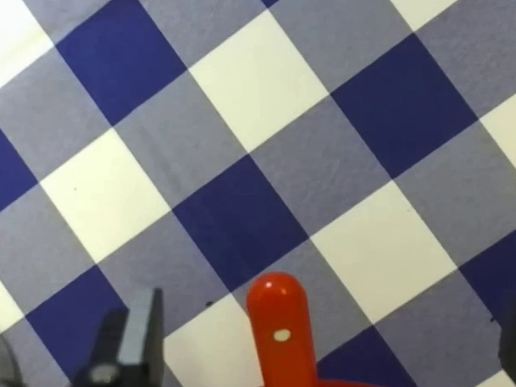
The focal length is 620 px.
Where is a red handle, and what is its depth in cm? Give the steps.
Position in the image: (278, 309)
Edge pixels: (260, 368), (314, 358)
Size in pixels = √((314 - 260)² + (368 - 358)²) = 55 px
Real size ≈ 1.6 cm
Depth = focal length · real size / size in pixels = 620 · 1.6 / 55 = 18.0 cm
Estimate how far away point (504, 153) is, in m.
0.24
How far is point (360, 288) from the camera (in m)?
0.25
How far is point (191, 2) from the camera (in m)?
0.26
